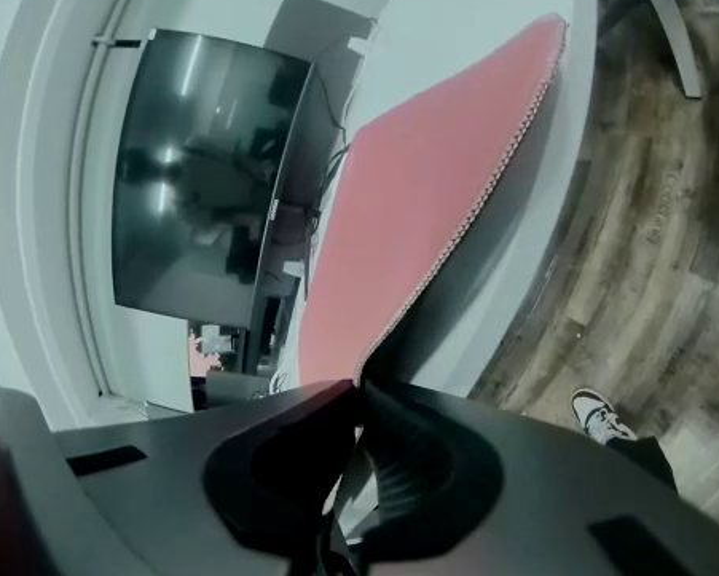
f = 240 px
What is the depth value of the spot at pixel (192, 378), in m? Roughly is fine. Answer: 1.16 metres
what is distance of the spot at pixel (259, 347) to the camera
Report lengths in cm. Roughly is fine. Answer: 125 centimetres
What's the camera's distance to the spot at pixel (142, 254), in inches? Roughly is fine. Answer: 17 inches
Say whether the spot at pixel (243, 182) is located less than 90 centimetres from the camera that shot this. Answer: yes
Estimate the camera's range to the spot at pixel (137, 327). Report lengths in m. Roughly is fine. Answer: 0.94 metres
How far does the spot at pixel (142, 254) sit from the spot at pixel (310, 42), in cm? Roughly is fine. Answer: 65 centimetres
